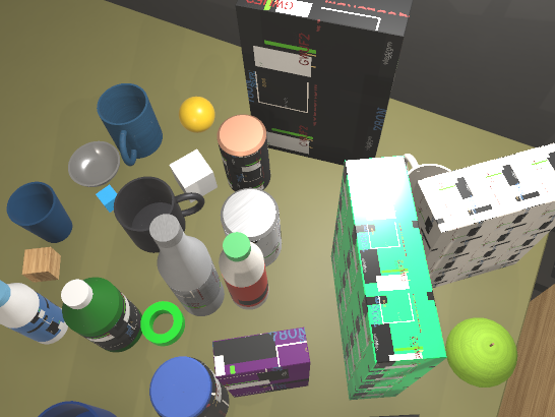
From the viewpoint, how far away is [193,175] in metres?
0.764

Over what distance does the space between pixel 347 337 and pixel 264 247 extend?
5.90 inches

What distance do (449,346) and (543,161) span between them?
24.3 cm

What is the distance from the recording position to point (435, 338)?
440 mm

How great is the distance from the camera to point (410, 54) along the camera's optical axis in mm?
929

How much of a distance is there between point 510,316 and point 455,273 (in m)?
0.099

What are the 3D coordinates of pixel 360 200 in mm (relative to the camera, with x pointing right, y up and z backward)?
(77, 7, -496)

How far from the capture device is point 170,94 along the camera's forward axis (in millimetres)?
888

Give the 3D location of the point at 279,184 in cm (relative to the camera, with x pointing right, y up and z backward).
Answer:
(0.2, 3.6, -80.6)

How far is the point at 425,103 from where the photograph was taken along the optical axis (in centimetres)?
101.9

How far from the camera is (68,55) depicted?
3.064 feet

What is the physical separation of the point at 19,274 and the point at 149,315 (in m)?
0.212

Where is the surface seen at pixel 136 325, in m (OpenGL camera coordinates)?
(-0.181, -0.151, -0.690)

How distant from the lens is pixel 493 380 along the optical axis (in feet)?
2.039

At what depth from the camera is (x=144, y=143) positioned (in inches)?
31.81

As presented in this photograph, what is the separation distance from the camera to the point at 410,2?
57.0 cm

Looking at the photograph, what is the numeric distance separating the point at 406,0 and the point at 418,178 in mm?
261

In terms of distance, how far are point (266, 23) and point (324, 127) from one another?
0.191 meters
